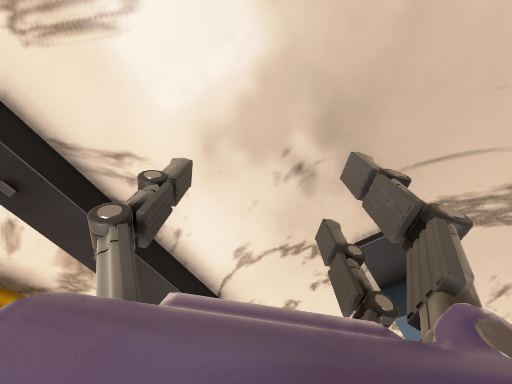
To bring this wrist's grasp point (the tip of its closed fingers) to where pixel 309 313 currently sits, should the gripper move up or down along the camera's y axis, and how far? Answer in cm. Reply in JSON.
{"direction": "down", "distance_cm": 2.1}

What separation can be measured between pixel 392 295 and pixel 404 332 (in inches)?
1.35

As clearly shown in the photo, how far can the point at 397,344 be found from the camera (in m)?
0.03

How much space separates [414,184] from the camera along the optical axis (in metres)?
0.19

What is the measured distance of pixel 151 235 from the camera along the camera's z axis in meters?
0.10

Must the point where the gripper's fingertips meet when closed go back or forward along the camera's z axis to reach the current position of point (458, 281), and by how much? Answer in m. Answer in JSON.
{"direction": "back", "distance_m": 0.096}

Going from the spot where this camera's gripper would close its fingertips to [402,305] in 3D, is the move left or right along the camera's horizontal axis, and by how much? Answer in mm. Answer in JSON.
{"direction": "right", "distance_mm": 138}

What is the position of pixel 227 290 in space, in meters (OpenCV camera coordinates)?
(-0.034, 0.117, 0.263)

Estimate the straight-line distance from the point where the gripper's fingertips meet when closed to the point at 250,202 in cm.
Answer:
5.9

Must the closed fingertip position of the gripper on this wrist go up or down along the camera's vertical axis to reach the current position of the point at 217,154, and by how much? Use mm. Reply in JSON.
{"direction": "up", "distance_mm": 33}

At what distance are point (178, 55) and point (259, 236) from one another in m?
0.17

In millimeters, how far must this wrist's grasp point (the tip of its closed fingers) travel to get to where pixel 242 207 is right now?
64

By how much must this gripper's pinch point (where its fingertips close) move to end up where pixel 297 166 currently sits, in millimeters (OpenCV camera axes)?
(30, -23, 40)

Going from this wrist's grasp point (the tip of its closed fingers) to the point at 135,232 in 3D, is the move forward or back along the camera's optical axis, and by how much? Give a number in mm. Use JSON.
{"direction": "back", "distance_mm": 44}

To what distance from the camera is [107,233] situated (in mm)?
83

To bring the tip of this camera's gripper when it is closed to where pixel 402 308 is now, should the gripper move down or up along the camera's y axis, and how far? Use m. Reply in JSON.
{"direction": "down", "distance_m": 0.111}

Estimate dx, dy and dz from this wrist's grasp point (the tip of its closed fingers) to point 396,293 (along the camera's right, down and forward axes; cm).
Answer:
(13.9, 10.2, 7.9)

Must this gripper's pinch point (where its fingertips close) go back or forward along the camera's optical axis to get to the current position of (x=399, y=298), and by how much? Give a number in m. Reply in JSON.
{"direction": "forward", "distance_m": 0.074}

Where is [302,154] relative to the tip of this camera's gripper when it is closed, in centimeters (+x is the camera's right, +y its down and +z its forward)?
(3.4, -3.2, 3.5)
